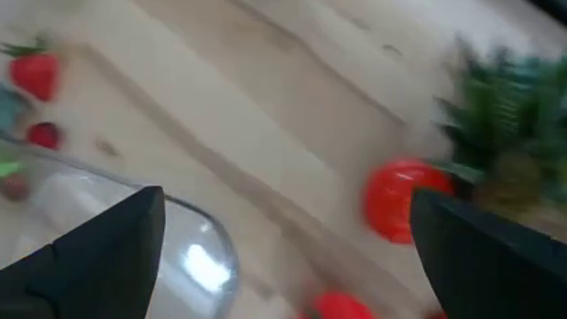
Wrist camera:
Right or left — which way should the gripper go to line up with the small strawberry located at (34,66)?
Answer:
left
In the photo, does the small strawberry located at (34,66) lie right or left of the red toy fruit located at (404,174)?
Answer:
left
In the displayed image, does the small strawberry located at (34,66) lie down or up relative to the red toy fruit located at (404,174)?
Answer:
up
